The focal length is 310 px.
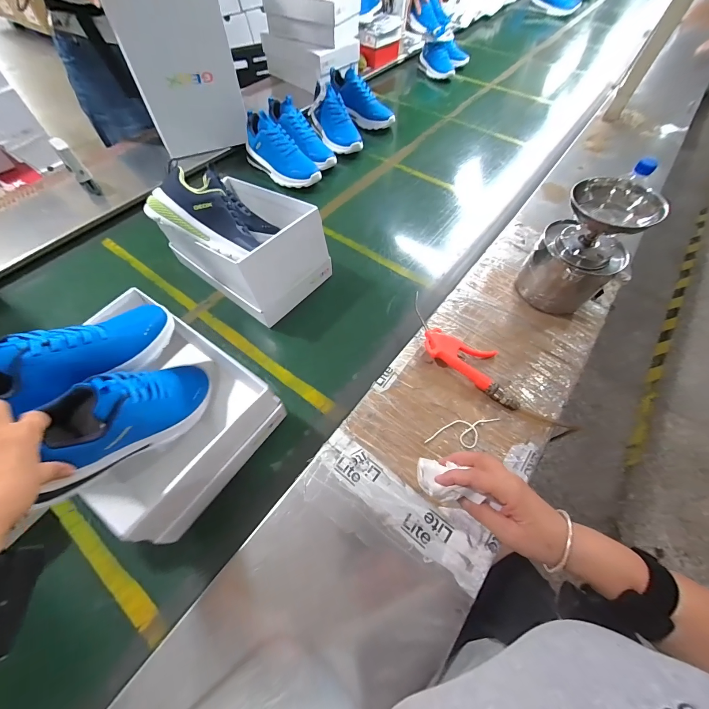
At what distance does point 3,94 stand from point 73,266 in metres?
1.537

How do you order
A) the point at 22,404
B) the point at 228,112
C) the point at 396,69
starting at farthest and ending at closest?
the point at 396,69
the point at 228,112
the point at 22,404

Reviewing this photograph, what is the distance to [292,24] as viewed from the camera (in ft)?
3.386

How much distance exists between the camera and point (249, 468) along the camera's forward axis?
18.60 inches

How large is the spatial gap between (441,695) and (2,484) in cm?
37.3

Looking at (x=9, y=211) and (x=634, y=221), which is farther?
(x=9, y=211)

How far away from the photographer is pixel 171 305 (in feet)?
2.149

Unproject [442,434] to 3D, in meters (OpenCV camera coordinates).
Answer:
(0.138, 0.126, 0.490)

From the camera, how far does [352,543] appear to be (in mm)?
415

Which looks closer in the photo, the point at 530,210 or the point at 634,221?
the point at 634,221

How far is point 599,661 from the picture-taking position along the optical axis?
212 mm

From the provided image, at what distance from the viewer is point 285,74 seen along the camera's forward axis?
1.160 m

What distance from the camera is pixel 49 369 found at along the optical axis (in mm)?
346

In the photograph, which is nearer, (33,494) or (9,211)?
(33,494)

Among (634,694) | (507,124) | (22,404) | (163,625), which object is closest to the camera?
(634,694)

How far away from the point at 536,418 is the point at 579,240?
325 millimetres

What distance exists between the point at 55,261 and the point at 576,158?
1436 millimetres

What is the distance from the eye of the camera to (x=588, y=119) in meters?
1.126

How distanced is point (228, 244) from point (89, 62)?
85.1cm

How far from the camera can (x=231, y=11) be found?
1.351 meters

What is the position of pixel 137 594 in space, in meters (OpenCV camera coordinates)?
(-0.275, 0.305, 0.395)

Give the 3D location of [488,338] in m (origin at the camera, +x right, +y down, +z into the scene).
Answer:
(0.253, -0.030, 0.585)

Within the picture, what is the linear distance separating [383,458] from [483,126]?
118.4 centimetres
